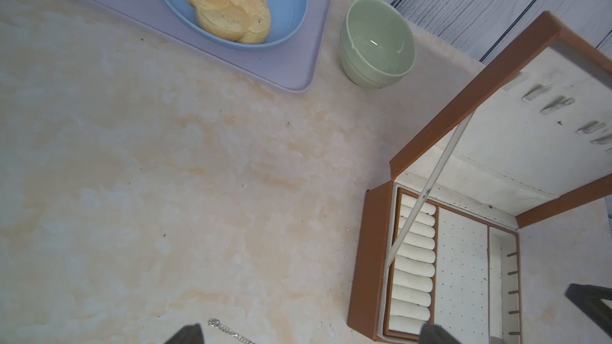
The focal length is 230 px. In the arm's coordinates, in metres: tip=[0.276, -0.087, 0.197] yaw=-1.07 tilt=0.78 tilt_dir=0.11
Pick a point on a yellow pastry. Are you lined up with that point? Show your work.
Yellow pastry: at (230, 2)
Going straight down, the gripper lands at: (246, 284)
Offset right in the image ~ -0.040 m
Offset up in the image ~ 0.304 m
Image right, in the arm's axes = (cos(yaw), sin(yaw)) = (cos(-1.07), sin(-1.07)) = (0.480, -0.877)
Image up, in the arm's axes = (-sin(yaw), cos(yaw)) = (0.877, 0.480)
Move = offset right * image right + offset up * image up = -0.040 * (0.480, -0.877) + 0.304 * (0.877, 0.480) = (0.247, 0.181) m
Goal = tip + move = (0.276, -0.087) + (0.247, 0.181) = (0.523, 0.094) m
Distance to move = sqrt(0.247**2 + 0.181**2) = 0.306 m
Lined up (within 0.02 m)? 0.306 >= 0.02, so no
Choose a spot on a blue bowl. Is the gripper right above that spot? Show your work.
Blue bowl: at (290, 9)
Going straight down, the gripper lands at: (246, 284)
Offset right in the image ~ 0.041 m
Offset up in the image ~ 0.350 m
Image right, in the arm's axes = (cos(yaw), sin(yaw)) = (cos(-1.07), sin(-1.07)) = (0.480, -0.877)
Image up, in the arm's axes = (-sin(yaw), cos(yaw)) = (0.877, 0.480)
Move = offset right * image right + offset up * image up = 0.041 * (0.480, -0.877) + 0.350 * (0.877, 0.480) = (0.327, 0.132) m
Goal = tip + move = (0.276, -0.087) + (0.327, 0.132) = (0.603, 0.045) m
Distance to move = sqrt(0.327**2 + 0.132**2) = 0.353 m
Lined up (within 0.02 m)? 0.353 >= 0.02, so no
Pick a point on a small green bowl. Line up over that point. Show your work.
Small green bowl: at (376, 50)
Going straight down, the gripper lands at: (246, 284)
Offset right in the image ~ 0.178 m
Offset up in the image ~ 0.319 m
Image right, in the arm's axes = (cos(yaw), sin(yaw)) = (cos(-1.07), sin(-1.07)) = (0.480, -0.877)
Image up, in the arm's axes = (-sin(yaw), cos(yaw)) = (0.877, 0.480)
Move = offset right * image right + offset up * image up = 0.178 * (0.480, -0.877) + 0.319 * (0.877, 0.480) = (0.365, -0.003) m
Goal = tip + move = (0.276, -0.087) + (0.365, -0.003) = (0.641, -0.090) m
Distance to move = sqrt(0.365**2 + (-0.003)**2) = 0.365 m
Lined up already (within 0.02 m)? 0.365 >= 0.02, so no
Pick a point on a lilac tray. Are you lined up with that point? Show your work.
Lilac tray: at (283, 66)
Going straight down, the gripper lands at: (246, 284)
Offset right in the image ~ 0.036 m
Offset up in the image ~ 0.269 m
Image right, in the arm's axes = (cos(yaw), sin(yaw)) = (cos(-1.07), sin(-1.07)) = (0.480, -0.877)
Image up, in the arm's axes = (-sin(yaw), cos(yaw)) = (0.877, 0.480)
Move = offset right * image right + offset up * image up = 0.036 * (0.480, -0.877) + 0.269 * (0.877, 0.480) = (0.253, 0.098) m
Goal = tip + move = (0.276, -0.087) + (0.253, 0.098) = (0.529, 0.011) m
Distance to move = sqrt(0.253**2 + 0.098**2) = 0.271 m
Lined up (within 0.02 m)? 0.271 >= 0.02, so no
